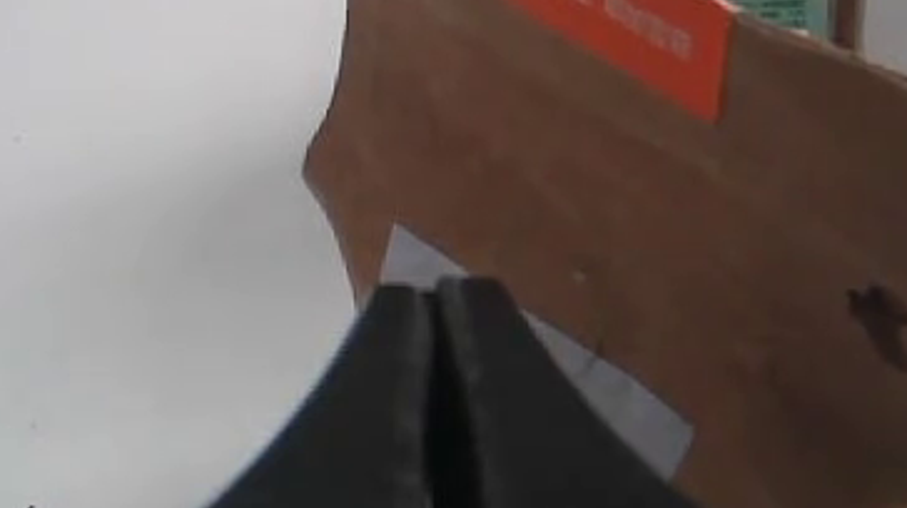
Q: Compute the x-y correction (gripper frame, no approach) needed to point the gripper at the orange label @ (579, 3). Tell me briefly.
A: About 2.0cm to the right and 2.4cm up.
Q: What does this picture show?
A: A dark two-fingered gripper is in front of a brown, cardboard-like object with an orange label and a pale patch, against a white surface.
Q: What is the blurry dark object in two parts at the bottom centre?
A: The gripper's fingers
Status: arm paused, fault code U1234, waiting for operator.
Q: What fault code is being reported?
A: U1234
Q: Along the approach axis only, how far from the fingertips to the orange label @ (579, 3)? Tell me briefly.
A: The orange label @ (579, 3): 6.3cm.
